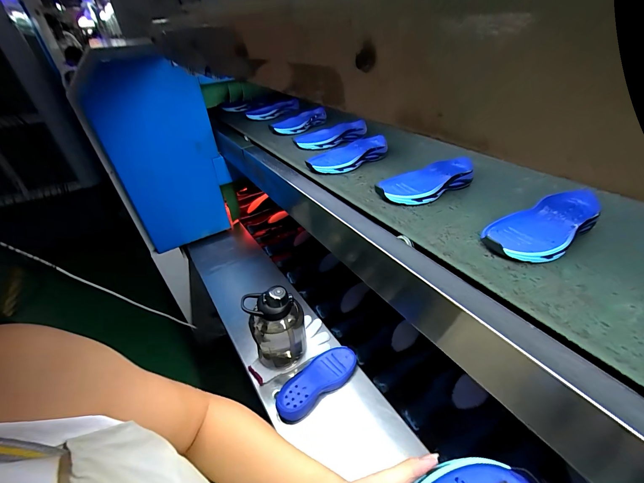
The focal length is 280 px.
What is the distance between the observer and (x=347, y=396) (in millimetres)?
667

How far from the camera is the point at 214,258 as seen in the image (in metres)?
1.10

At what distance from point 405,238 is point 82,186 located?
7.898 feet

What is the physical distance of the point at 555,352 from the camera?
281 millimetres

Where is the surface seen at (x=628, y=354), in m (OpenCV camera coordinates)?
(0.309, 0.113, 0.286)

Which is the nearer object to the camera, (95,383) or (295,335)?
(95,383)

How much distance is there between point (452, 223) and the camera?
0.48 meters

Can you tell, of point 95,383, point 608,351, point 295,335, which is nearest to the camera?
point 95,383

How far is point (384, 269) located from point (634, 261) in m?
0.43

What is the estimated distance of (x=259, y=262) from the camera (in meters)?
1.08

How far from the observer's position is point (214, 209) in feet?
4.20

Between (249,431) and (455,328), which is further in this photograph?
(455,328)

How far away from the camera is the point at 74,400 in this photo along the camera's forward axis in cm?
17.5

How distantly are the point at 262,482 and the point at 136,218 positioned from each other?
3.371 ft

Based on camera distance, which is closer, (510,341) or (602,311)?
(510,341)

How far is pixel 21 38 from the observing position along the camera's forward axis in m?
1.45

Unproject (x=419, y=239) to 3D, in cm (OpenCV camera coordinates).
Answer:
(15.5, -0.3, 45.1)

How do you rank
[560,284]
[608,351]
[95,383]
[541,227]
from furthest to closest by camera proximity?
1. [541,227]
2. [560,284]
3. [608,351]
4. [95,383]

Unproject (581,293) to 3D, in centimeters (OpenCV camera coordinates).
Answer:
(32.0, 6.4, 35.0)

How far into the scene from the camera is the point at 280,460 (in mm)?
296

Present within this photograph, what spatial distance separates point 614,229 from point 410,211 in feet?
1.01

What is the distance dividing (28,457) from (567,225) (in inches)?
24.31

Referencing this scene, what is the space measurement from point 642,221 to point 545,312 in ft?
0.99
